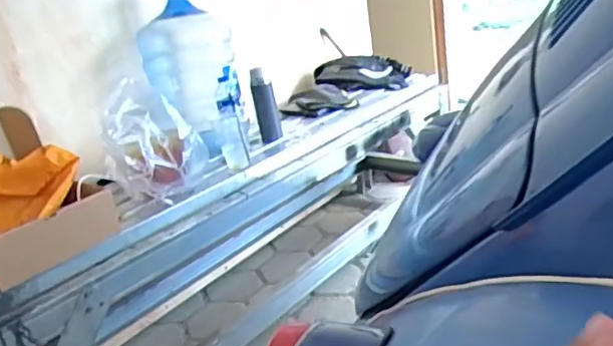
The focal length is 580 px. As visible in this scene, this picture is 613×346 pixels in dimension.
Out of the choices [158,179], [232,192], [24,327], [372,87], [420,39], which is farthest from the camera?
[420,39]

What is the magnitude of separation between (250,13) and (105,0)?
0.513m

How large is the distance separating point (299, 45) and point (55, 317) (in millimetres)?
1291

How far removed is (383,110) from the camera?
190.4 cm

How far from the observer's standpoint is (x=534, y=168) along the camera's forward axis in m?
0.502

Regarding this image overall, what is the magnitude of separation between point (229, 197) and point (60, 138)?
42.3 cm

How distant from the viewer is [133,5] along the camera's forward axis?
153.3cm

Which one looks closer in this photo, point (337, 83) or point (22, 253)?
point (22, 253)

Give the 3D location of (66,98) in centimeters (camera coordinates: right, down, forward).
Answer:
(-57.1, -17.7, 140.3)

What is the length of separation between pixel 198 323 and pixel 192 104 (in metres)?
0.664

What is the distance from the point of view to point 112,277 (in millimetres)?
1164

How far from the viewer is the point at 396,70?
203.1 centimetres

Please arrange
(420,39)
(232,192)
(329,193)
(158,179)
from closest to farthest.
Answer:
(158,179)
(232,192)
(329,193)
(420,39)

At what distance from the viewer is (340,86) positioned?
76.50 inches

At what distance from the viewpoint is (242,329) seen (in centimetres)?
151.5

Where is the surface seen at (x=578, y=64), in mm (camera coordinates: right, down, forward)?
(244, -97, 516)

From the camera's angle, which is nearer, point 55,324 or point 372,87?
point 55,324

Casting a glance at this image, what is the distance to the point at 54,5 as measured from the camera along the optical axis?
4.320 feet

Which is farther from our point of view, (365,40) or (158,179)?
(365,40)

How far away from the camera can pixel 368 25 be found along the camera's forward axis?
236.2cm

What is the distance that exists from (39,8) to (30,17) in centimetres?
2.9

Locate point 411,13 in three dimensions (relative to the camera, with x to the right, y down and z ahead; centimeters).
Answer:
(47.4, -71.8, 260.8)

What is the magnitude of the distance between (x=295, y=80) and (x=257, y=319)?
35.65 inches
